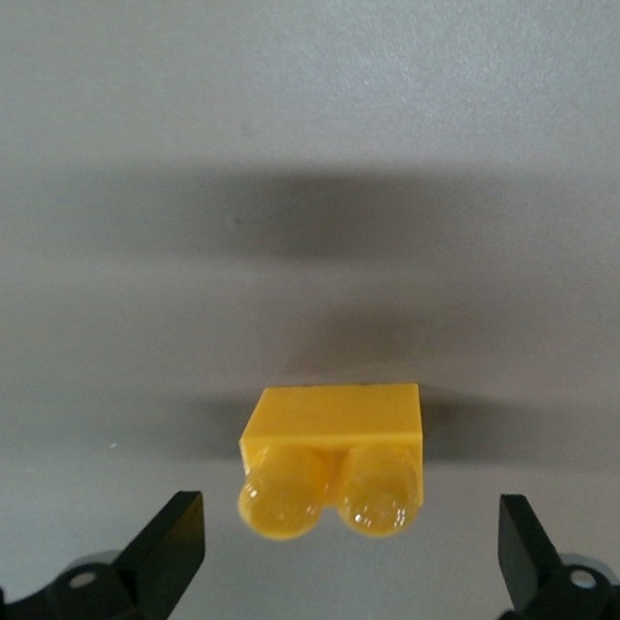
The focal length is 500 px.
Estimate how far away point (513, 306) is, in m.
0.19
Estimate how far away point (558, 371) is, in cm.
20.0
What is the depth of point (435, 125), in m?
0.17
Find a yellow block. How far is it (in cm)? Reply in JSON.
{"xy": [339, 446], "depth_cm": 16.9}
